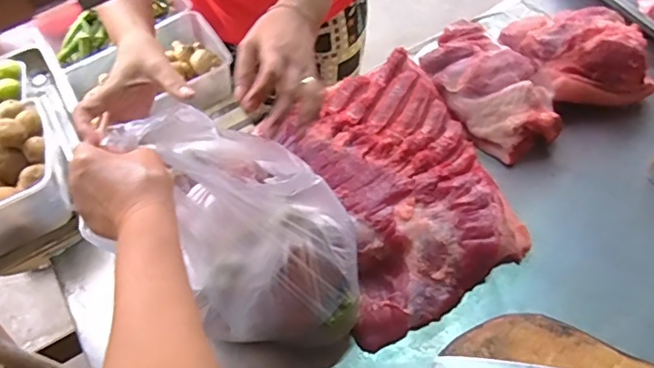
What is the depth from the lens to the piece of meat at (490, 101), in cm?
79.6
